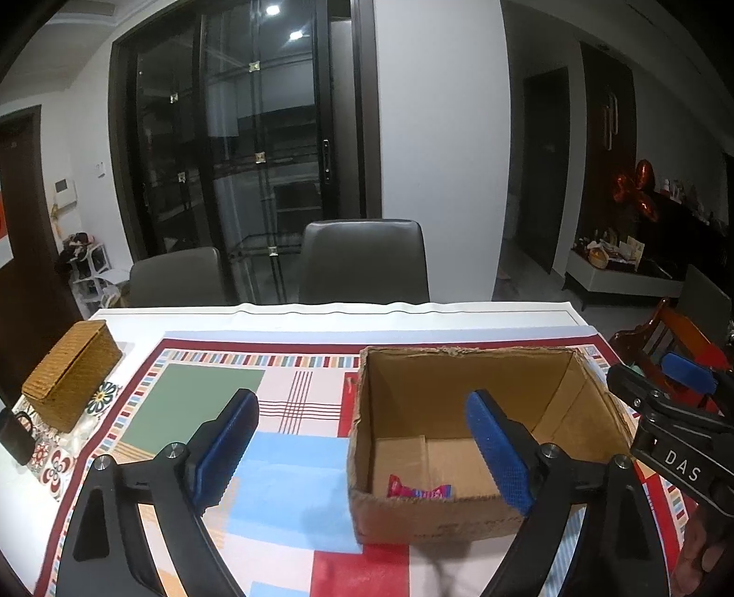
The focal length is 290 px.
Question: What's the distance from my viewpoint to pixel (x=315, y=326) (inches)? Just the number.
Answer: 21.9

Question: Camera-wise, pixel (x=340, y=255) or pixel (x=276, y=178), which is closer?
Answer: pixel (x=340, y=255)

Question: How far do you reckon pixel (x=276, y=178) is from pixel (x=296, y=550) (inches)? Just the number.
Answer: 56.4

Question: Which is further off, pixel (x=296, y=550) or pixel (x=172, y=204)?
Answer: pixel (x=172, y=204)

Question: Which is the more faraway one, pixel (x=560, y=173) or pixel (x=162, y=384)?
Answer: pixel (x=560, y=173)

